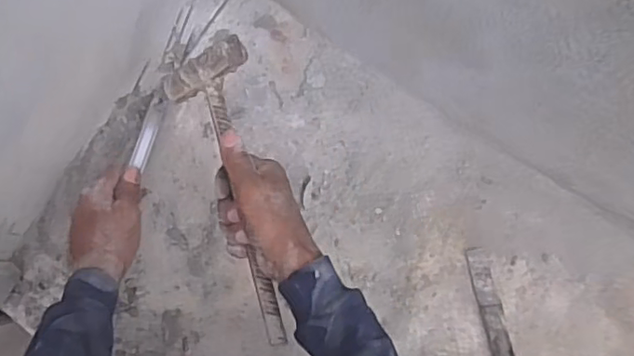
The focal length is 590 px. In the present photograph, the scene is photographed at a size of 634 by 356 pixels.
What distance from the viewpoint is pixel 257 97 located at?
685 mm

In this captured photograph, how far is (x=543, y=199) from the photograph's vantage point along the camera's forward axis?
2.384ft

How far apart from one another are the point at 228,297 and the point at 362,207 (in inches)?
7.40

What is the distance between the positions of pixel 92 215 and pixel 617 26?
1.475 ft

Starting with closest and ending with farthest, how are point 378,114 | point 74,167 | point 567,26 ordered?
1. point 567,26
2. point 74,167
3. point 378,114

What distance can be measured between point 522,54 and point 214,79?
265 mm

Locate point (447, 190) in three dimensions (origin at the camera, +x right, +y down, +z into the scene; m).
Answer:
(0.146, 0.014, 0.721)

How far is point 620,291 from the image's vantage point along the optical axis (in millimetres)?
741

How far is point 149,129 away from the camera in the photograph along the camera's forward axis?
24.05 inches

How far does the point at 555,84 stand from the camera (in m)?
0.54

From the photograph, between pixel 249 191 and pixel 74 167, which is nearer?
pixel 249 191

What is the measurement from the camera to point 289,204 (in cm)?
50.9

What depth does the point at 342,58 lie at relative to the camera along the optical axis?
70.6 centimetres

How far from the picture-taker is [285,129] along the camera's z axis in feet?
2.26

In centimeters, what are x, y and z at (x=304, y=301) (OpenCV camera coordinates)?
(-1.3, 10.0, 48.1)

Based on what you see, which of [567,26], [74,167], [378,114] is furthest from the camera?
[378,114]

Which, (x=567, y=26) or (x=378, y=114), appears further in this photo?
(x=378, y=114)

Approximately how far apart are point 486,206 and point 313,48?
273 mm

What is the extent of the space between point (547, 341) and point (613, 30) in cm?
39.8

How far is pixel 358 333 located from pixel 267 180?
146 mm

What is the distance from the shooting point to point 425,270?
71.0cm

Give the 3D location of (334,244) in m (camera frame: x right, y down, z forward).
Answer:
(0.015, 0.078, 0.696)
